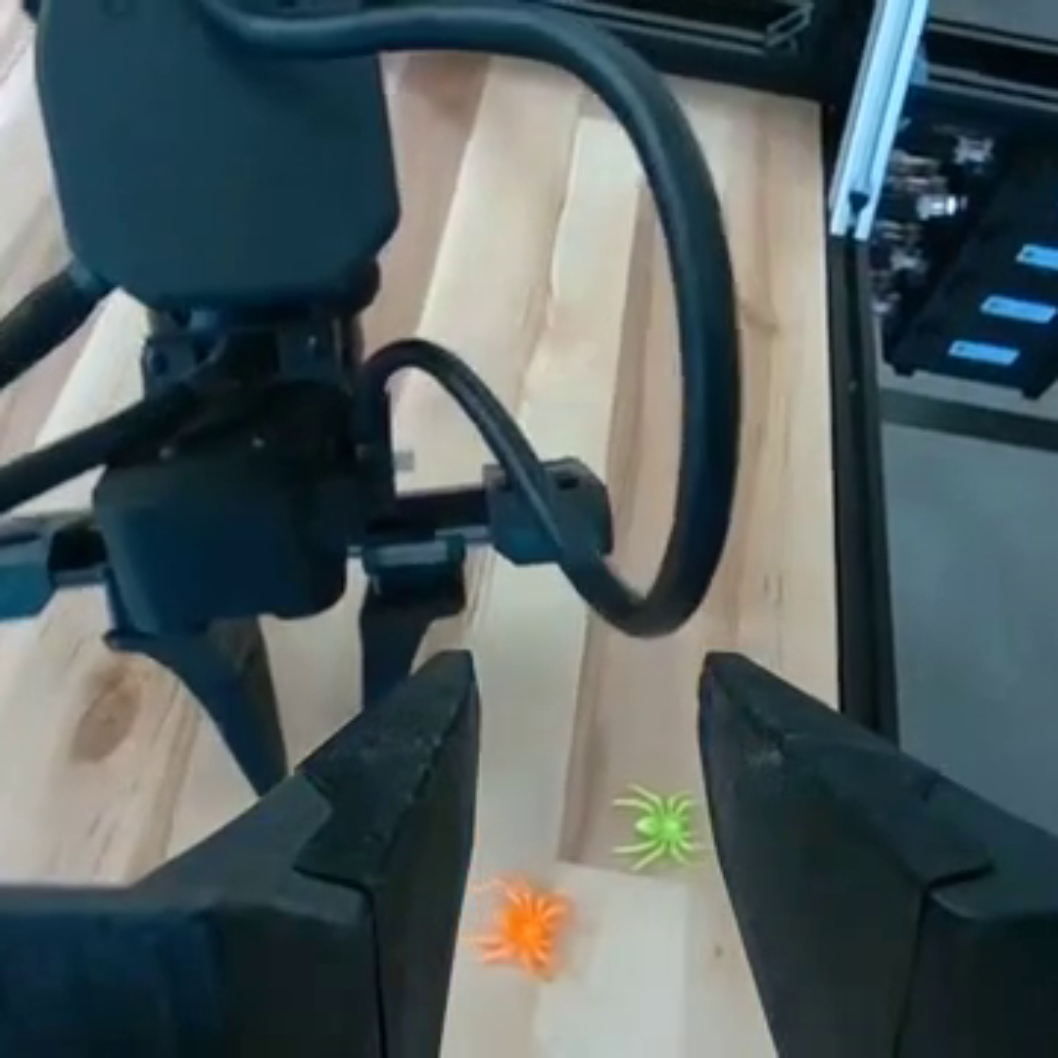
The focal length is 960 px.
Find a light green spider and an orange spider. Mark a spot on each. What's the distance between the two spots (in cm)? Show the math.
Light green spider: pixel (665, 839), depth ≈ 31.4 cm
Orange spider: pixel (527, 921), depth ≈ 29.7 cm
Difference across the image ≈ 5.0 cm
Depth difference = 31.4 - 29.7 = 1.7 cm
Distance = sqrt(difference across the image^2 + depth difference^2) = sqrt(5.0^2 + 1.7^2) = 5.3 cm
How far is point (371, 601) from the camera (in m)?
0.265
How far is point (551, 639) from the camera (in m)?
0.347
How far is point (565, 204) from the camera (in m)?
0.462
